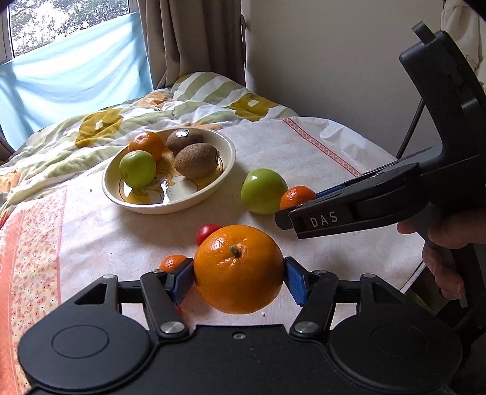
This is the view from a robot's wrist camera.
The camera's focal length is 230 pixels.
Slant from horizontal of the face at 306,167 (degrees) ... 0 deg
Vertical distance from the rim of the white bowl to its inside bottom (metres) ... 0.031 metres
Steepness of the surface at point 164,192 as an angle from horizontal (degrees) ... 1 deg
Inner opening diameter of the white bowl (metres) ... 0.184 metres
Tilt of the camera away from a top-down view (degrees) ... 46 deg
